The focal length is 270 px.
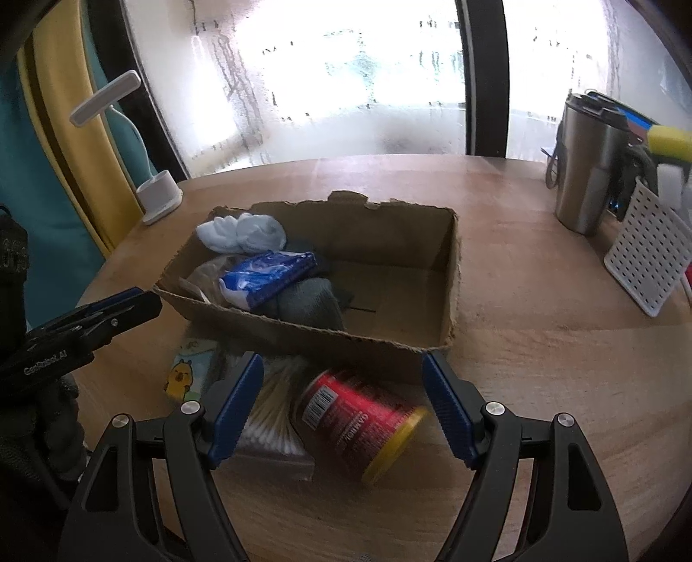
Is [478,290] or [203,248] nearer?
[478,290]

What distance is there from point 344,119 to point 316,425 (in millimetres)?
525

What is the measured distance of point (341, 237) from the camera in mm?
248

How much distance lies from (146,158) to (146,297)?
20.70 inches

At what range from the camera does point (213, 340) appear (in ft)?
0.71

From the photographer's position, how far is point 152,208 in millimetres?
468

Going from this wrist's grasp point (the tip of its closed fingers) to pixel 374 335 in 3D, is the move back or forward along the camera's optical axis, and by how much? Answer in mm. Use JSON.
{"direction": "forward", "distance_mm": 81}

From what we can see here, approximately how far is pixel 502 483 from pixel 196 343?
0.790 ft

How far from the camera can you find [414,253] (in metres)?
0.23

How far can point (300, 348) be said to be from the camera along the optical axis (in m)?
0.17

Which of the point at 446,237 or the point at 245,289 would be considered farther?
the point at 446,237

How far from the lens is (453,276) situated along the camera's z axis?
15.6 cm

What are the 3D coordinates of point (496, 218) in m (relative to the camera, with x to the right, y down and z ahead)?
(0.186, -0.078, 0.280)

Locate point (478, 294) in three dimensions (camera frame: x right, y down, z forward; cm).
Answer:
(12.2, 1.1, 21.9)

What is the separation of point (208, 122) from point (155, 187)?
0.696 ft

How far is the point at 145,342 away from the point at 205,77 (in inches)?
22.48

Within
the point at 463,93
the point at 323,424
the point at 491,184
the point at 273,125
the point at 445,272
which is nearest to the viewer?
the point at 323,424

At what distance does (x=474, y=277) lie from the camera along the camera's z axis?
0.23 m

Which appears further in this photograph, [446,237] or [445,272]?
[445,272]

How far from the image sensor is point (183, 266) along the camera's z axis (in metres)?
0.24

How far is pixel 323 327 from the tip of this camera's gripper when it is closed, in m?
0.06

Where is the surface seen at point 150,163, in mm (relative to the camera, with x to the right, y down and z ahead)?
(-512, -315, 519)

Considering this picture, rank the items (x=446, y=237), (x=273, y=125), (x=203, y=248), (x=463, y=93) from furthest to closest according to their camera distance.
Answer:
(x=273, y=125) > (x=463, y=93) > (x=203, y=248) > (x=446, y=237)

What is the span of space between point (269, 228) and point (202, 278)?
7.9cm

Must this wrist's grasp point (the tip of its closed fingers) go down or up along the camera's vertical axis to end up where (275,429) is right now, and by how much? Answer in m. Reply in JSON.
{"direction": "down", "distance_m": 0.060}

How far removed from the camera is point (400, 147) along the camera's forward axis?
489 millimetres

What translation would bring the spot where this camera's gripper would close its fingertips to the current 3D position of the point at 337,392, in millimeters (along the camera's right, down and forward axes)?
(-4, 23, 7)
